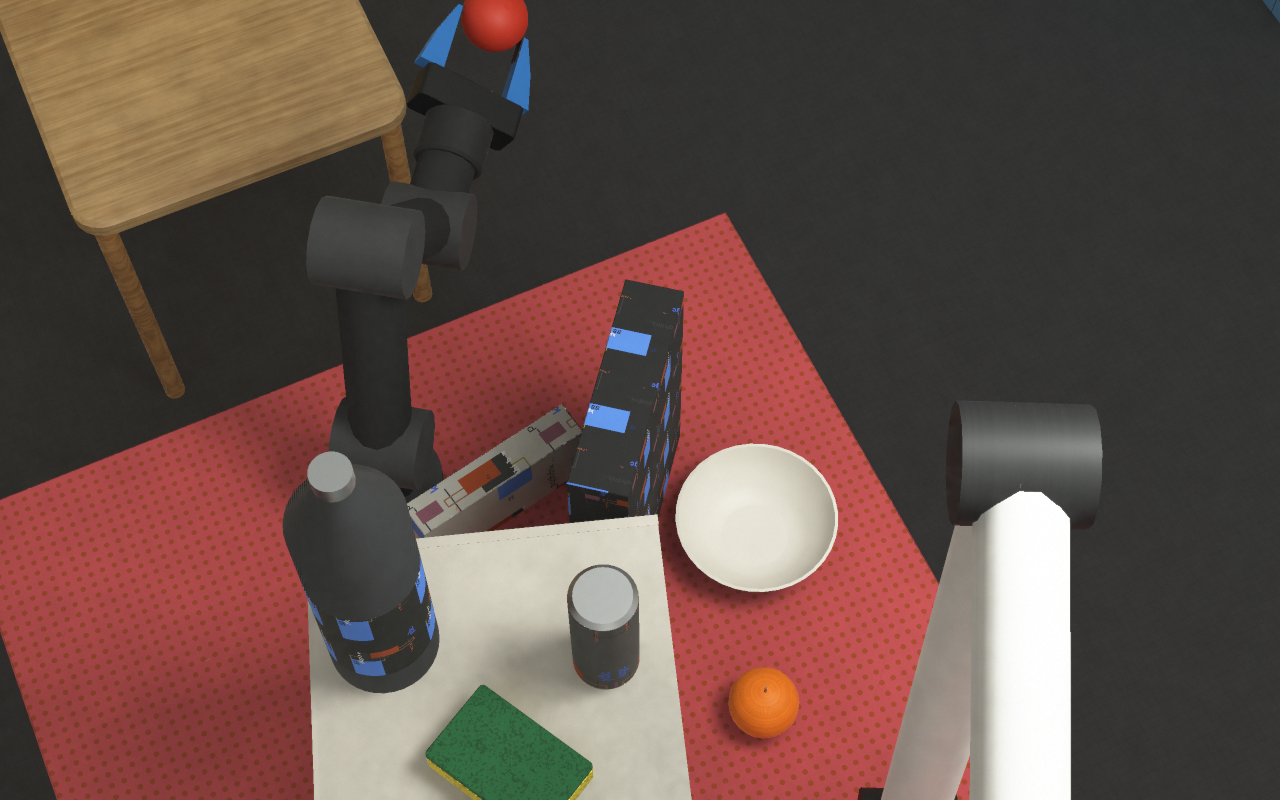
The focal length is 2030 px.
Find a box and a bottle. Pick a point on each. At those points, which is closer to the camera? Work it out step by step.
Box: at (632, 410), depth ≈ 172.9 cm
Bottle: at (362, 573), depth ≈ 139.6 cm
Depths: 139.6 < 172.9
Answer: bottle
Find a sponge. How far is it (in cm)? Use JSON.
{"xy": [506, 754], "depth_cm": 154.9}
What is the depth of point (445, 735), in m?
1.556
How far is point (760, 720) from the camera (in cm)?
184.4
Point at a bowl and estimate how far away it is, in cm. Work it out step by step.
Position in the image: (756, 517)
Opposite edges: (676, 518), (837, 518)
Span in the image = 837 - 676 = 161 px
True span ≈ 15.5 cm
Distance = focal length · true span / span in the image = 2030 · 15.5 / 161 = 195.4 cm
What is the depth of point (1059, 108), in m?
3.122
